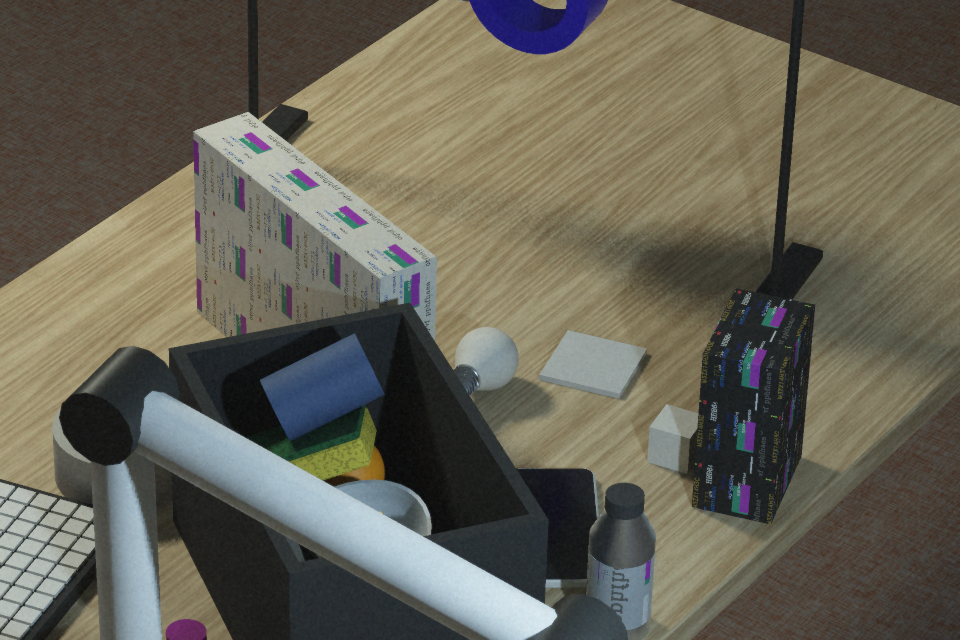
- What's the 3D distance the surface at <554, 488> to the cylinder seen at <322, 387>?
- Roughly 0.26 m.
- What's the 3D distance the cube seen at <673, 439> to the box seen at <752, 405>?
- Roughly 0.12 m.
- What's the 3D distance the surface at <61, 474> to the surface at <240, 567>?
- Roughly 0.27 m.
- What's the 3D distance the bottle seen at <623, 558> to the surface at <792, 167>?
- Roughly 0.73 m.
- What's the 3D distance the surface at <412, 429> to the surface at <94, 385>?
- Roughly 0.58 m.
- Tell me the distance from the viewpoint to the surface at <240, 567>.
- Roughly 2.83 m.
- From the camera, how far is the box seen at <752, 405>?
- Roughly 2.98 m.
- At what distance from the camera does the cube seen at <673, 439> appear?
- Roughly 3.08 m.
